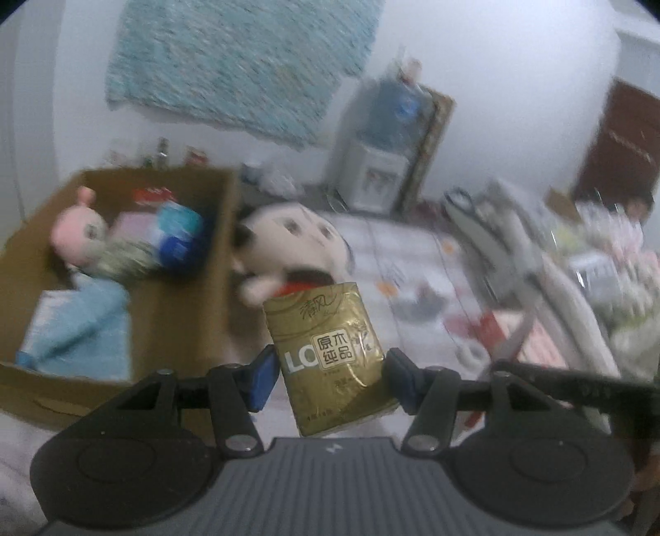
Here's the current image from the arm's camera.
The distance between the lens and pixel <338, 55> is 134 centimeters.
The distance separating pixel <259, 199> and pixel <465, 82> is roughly 145 centimeters.
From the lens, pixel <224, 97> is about 135 centimeters away.
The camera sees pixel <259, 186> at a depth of 162 centimeters.
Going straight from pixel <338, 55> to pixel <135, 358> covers 170 centimeters.
